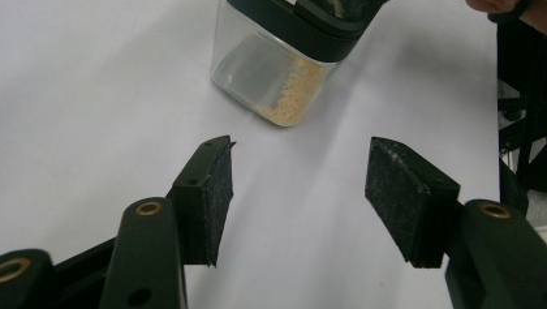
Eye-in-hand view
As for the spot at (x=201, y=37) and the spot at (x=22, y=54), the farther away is the spot at (x=201, y=37).
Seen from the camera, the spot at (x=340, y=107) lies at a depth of 22 cm.
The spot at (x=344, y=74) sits 23 cm from the camera.
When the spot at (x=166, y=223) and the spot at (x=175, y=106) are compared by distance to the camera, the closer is the spot at (x=166, y=223).
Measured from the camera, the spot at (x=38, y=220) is 13 cm away.
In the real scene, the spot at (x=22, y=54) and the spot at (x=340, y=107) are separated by 21 cm, point to point.
